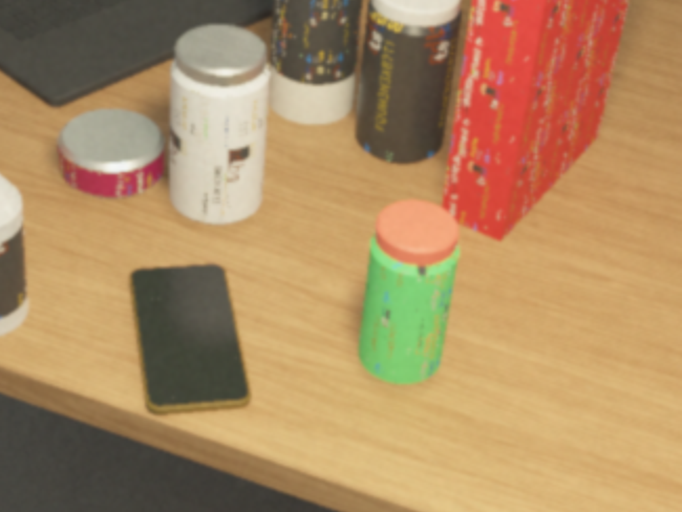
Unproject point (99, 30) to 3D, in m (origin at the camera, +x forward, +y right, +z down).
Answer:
(1.410, -0.220, -0.206)

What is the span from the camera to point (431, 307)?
1.048 metres

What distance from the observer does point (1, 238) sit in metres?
1.054

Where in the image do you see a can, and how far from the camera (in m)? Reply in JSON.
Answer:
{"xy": [112, 154], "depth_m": 1.226}

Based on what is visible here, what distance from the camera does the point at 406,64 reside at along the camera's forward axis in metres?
1.236

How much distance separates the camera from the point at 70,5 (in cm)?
143.8

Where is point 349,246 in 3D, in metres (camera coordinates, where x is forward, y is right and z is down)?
(1.215, 0.007, -0.007)

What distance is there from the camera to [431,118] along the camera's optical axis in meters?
1.277

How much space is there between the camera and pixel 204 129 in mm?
1159

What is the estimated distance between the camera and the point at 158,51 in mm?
1391

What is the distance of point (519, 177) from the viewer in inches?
47.54
